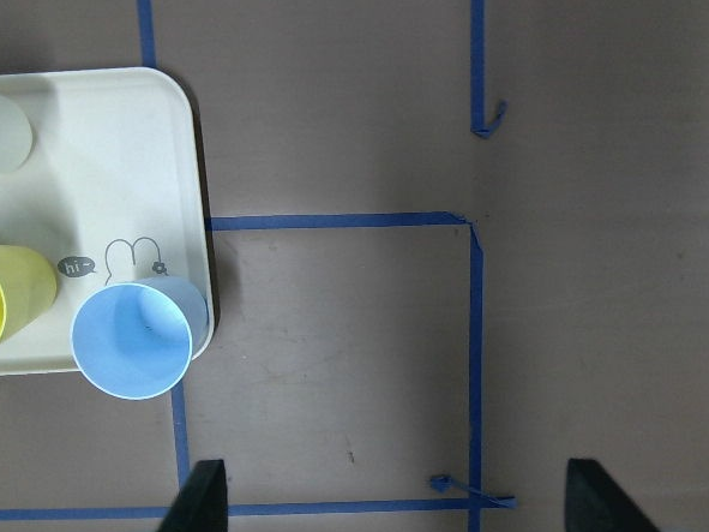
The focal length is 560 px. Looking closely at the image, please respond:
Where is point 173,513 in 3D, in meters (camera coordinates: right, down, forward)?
(-0.038, 0.052, 0.117)

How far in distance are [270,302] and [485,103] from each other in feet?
0.729

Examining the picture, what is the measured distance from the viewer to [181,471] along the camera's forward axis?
460 mm

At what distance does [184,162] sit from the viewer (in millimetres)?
416

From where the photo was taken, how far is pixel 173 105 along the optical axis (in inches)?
16.09

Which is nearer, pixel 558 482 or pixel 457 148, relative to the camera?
pixel 457 148

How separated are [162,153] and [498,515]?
0.400 meters

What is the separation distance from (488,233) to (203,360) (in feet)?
0.810

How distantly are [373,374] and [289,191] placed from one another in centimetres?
15.9

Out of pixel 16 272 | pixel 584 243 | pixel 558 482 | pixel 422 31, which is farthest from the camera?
pixel 558 482

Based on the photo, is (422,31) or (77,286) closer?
(422,31)

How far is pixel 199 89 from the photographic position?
411mm

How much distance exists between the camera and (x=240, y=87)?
1.348 feet

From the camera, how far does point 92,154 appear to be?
416 millimetres

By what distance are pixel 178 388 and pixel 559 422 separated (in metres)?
0.312

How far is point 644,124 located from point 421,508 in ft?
1.159

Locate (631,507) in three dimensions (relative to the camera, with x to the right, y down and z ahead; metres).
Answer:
(0.059, 0.052, 0.118)

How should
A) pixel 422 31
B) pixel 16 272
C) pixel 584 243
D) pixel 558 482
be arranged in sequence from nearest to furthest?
pixel 16 272
pixel 422 31
pixel 584 243
pixel 558 482

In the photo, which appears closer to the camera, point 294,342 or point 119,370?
point 119,370

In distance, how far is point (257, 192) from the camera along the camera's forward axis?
1.390ft

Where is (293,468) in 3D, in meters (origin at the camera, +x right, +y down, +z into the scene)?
(-0.051, 0.168, 0.460)

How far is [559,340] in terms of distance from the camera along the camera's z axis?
444mm

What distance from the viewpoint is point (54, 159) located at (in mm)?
415
